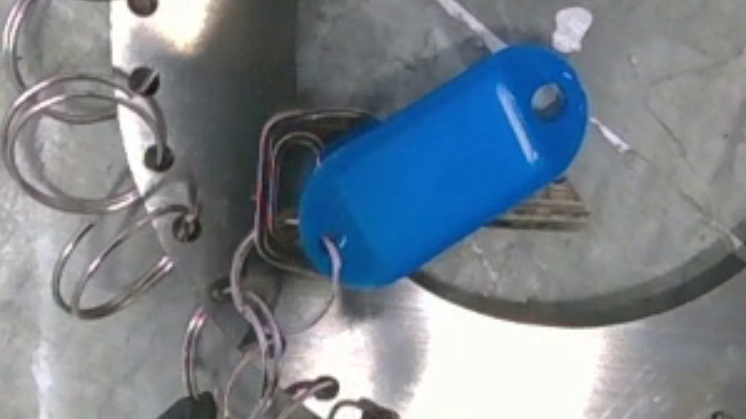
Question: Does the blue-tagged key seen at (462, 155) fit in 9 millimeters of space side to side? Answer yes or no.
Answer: no

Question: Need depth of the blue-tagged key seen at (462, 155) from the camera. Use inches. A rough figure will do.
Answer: 6 inches

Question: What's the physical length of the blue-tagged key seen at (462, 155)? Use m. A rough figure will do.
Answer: 0.05 meters

